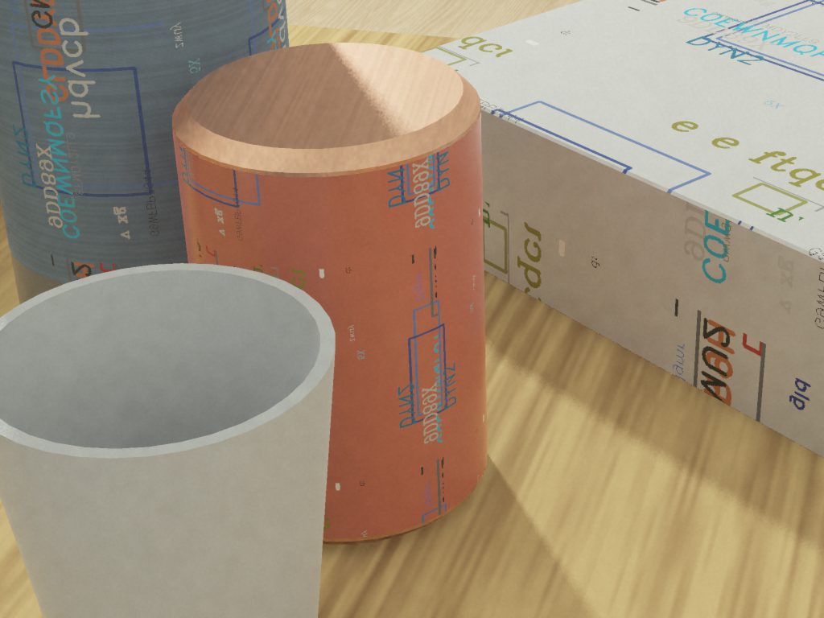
How far is the surface at (x=33, y=553) to the can at (x=367, y=241)? Reply in plain English. The direct distance between the surface at (x=33, y=553) and the can at (x=367, y=241) works out to 104mm.
What is the distance between the surface at (x=37, y=72) and the surface at (x=707, y=175), measured point to point? Reply in plain English. In the real scene, the surface at (x=37, y=72) and the surface at (x=707, y=175) are separated by 186mm, point to point.
Is the surface at (x=39, y=191) less than 300mm away from where the picture was taken? True or false? False
